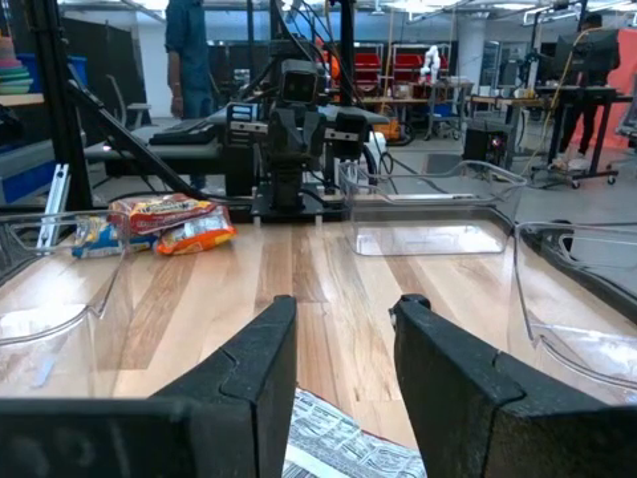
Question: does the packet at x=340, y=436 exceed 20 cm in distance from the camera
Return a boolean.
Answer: true

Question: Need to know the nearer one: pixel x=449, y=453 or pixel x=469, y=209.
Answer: pixel x=449, y=453

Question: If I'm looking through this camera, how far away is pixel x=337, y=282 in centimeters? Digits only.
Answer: 53.7

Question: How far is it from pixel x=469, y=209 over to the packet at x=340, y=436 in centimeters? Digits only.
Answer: 57.2

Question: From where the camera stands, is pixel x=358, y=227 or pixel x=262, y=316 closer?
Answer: pixel x=262, y=316

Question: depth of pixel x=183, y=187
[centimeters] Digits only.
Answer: 72.1

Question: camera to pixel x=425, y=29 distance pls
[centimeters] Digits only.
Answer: 490.9

